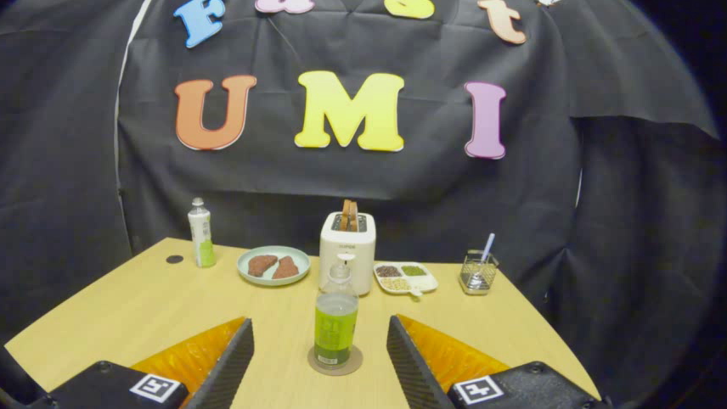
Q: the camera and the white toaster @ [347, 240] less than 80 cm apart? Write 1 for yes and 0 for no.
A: 1
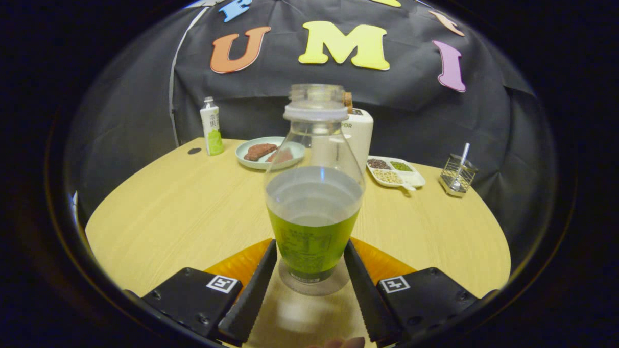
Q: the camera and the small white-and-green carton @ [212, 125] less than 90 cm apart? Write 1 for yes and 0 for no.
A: 1
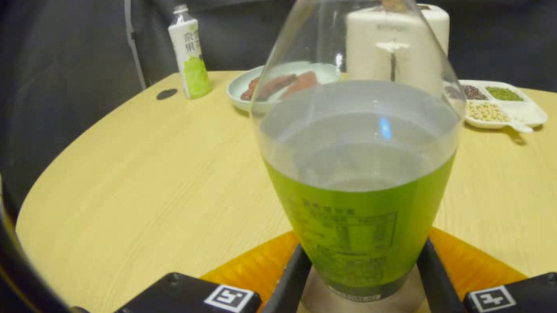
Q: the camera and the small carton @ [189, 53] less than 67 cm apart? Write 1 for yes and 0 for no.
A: 1
